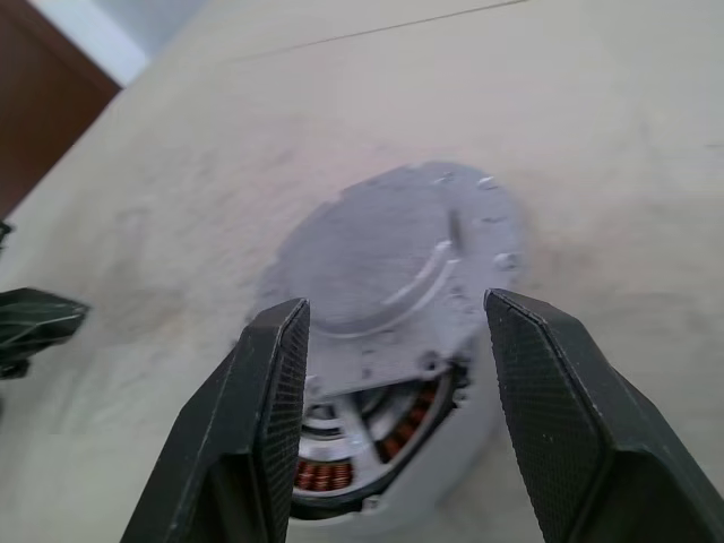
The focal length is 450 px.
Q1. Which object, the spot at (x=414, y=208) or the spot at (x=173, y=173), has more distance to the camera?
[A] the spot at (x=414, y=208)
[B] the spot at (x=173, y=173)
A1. [B]

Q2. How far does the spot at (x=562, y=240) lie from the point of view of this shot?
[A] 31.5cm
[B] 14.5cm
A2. [B]

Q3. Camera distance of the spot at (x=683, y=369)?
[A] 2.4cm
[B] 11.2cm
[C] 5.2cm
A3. [B]

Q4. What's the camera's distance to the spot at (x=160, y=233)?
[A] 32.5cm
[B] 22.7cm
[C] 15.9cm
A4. [A]

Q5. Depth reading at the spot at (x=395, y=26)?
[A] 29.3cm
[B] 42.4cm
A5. [A]

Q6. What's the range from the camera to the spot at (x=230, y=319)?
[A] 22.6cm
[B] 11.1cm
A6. [A]

